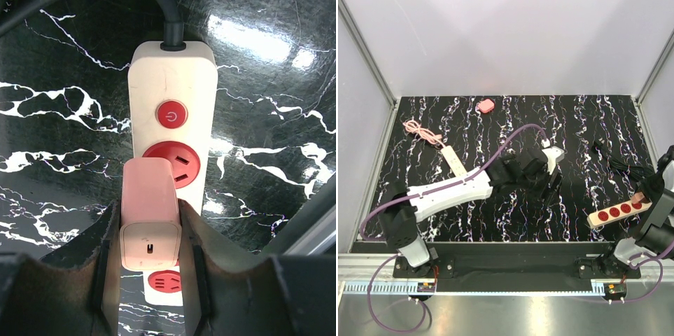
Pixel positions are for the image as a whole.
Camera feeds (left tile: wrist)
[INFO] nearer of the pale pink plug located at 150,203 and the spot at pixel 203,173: pale pink plug located at 150,203
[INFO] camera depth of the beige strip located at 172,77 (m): 0.137
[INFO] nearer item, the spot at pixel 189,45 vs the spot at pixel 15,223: spot at pixel 189,45
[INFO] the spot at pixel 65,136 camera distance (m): 0.194
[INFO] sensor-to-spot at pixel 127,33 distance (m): 0.152
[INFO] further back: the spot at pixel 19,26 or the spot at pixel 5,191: spot at pixel 5,191
